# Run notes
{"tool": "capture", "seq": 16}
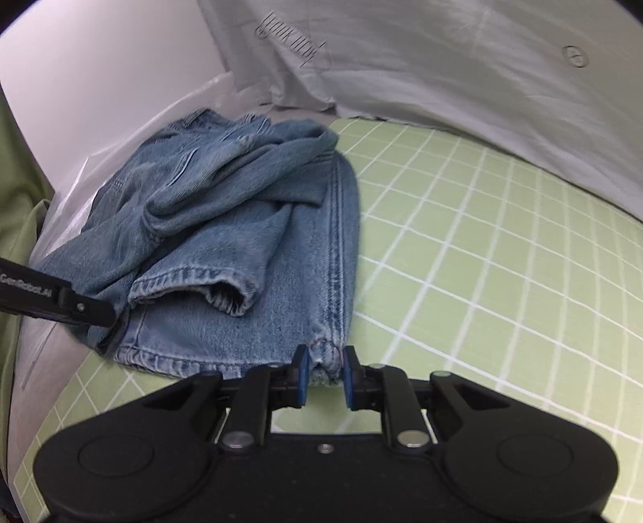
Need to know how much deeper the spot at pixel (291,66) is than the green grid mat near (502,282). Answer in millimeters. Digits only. 187
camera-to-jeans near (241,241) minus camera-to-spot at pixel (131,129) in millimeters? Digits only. -144
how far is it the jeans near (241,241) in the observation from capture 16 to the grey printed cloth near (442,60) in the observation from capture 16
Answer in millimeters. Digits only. 333
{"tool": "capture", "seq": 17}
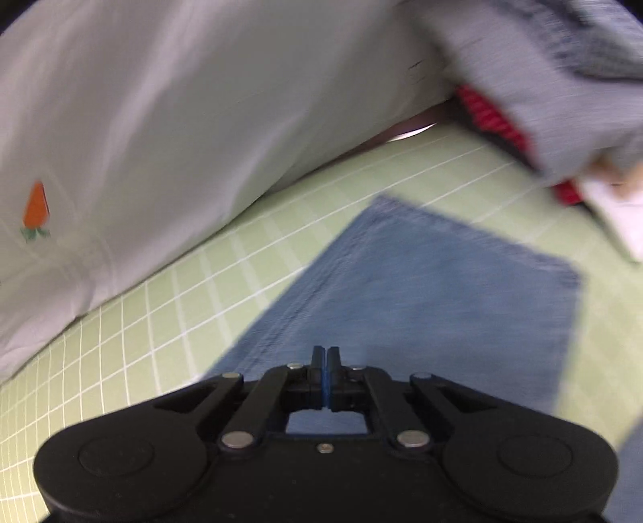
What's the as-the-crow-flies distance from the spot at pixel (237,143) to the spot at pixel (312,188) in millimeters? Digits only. 108
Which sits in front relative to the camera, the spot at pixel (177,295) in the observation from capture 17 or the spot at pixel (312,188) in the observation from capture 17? spot at pixel (177,295) in the observation from capture 17
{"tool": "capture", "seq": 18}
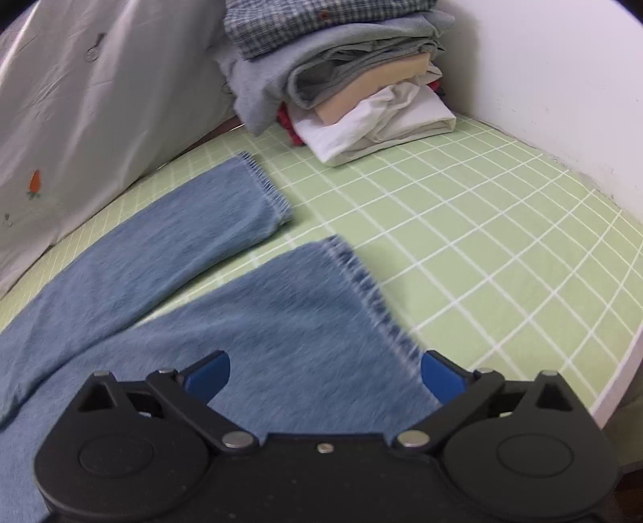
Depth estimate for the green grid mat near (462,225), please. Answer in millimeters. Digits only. 239
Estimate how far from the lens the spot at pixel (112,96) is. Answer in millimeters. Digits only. 336
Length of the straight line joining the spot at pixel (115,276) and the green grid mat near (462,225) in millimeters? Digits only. 344
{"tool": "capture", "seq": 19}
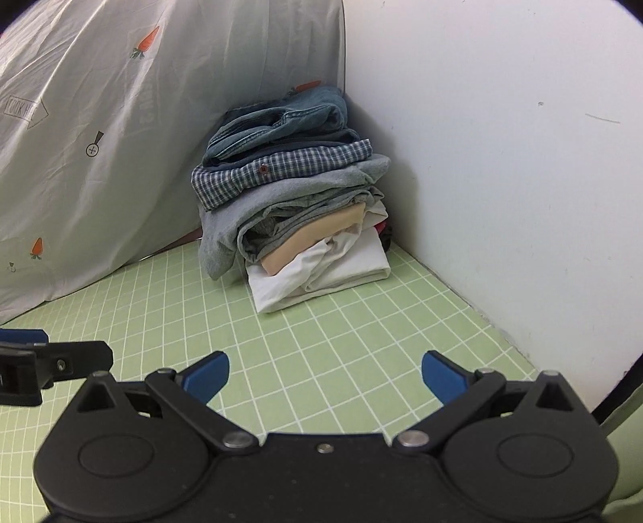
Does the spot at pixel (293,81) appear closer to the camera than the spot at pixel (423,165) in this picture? no
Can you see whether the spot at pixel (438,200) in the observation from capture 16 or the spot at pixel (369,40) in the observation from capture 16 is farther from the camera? spot at pixel (369,40) in the observation from capture 16
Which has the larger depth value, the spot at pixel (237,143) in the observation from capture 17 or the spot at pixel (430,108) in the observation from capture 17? spot at pixel (430,108) in the observation from capture 17
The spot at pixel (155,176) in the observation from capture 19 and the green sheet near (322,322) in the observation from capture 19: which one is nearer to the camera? green sheet near (322,322) in the observation from capture 19
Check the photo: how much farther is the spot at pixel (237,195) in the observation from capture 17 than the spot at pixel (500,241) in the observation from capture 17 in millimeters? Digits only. 66
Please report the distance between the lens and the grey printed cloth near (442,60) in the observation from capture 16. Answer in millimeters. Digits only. 286
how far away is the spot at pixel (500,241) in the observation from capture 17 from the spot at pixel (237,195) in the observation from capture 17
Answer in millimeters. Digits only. 267
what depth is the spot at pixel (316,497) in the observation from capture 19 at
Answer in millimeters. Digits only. 40
